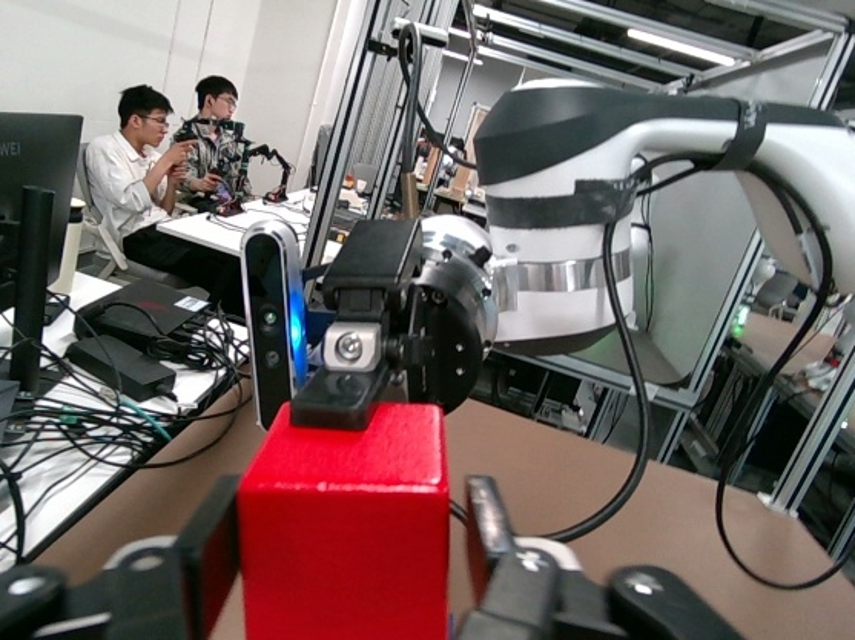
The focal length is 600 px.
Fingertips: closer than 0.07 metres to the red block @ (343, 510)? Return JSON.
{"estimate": true}

